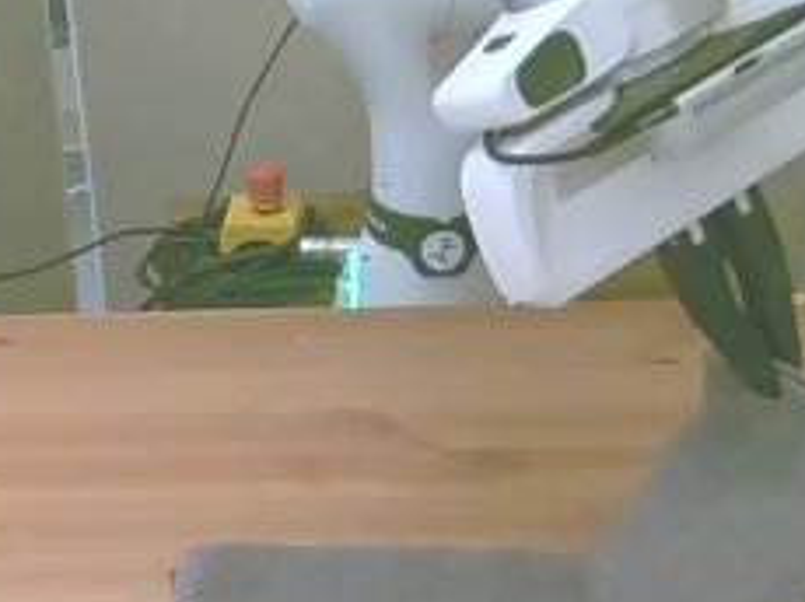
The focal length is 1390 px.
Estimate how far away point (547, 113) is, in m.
0.56
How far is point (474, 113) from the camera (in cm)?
57.3
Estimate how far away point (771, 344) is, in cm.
64.1
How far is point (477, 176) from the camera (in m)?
0.59
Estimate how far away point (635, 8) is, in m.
0.56
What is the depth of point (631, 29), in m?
0.56
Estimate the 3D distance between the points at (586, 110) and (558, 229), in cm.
5.0
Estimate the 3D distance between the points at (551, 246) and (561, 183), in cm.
2.7
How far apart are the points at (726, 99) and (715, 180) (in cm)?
3.5
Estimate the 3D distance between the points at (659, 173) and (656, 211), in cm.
1.6
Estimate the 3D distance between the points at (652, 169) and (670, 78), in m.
0.04
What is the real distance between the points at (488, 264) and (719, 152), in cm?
11.0
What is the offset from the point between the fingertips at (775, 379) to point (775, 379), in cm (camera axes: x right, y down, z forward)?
-0.5, 0.0, -1.3
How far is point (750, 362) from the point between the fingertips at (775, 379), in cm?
2.5
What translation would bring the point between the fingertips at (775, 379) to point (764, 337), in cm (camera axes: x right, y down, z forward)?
-1.2, -1.9, -1.8
